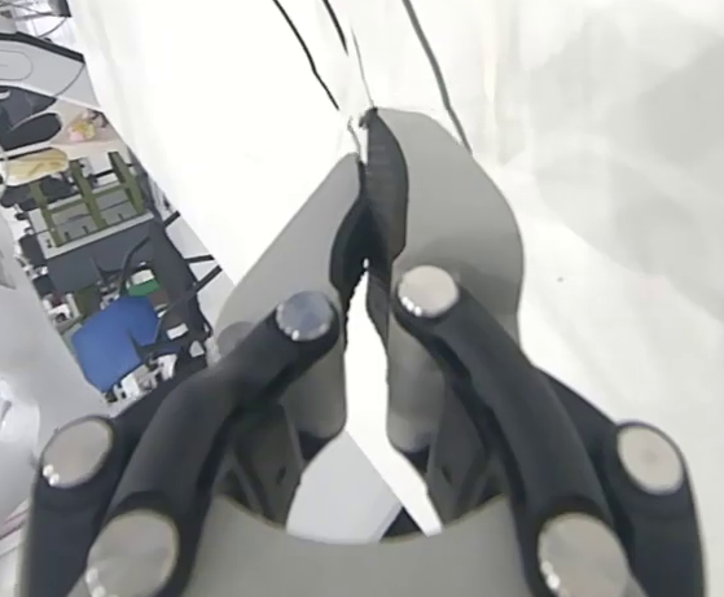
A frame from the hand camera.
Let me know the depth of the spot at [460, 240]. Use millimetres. 98
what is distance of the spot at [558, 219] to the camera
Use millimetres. 139
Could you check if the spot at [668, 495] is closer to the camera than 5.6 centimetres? Nope.
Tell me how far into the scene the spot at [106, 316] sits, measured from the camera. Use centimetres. 281.4
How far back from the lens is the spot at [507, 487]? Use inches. 2.9
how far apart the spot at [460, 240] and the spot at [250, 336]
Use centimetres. 3.7
